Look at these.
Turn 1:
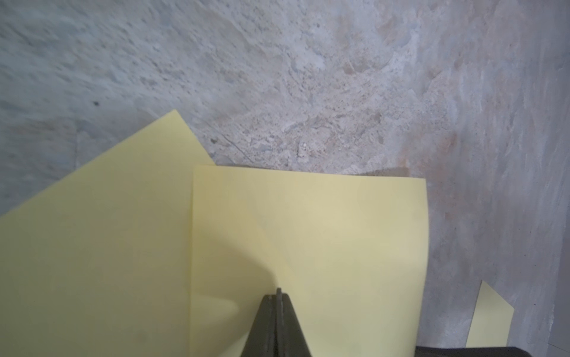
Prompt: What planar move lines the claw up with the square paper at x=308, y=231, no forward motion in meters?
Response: 0.016 meters right, 0.025 meters up

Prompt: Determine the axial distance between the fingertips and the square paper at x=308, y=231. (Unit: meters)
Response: 0.016 meters

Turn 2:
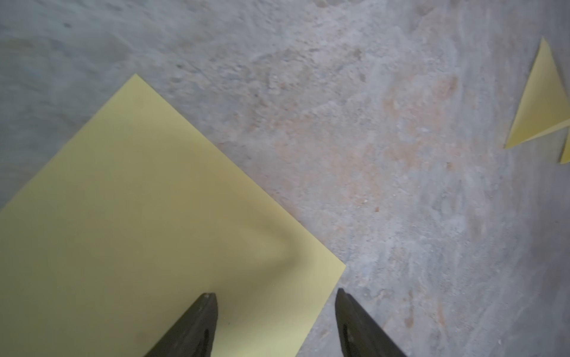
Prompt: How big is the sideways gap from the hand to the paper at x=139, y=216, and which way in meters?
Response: 0.055 meters left

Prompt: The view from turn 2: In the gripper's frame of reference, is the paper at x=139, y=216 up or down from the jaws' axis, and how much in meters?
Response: 0.042 meters up

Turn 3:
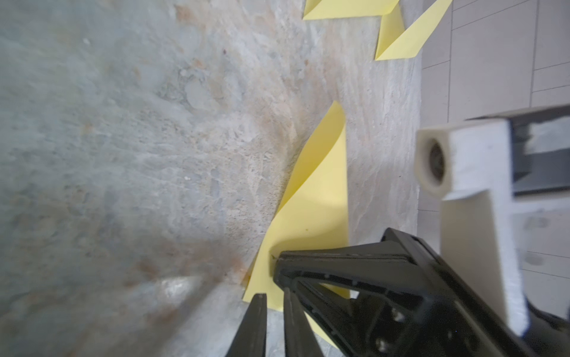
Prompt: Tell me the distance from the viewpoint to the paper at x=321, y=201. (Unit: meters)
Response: 0.143 meters

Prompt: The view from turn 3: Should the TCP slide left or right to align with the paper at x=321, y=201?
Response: Right

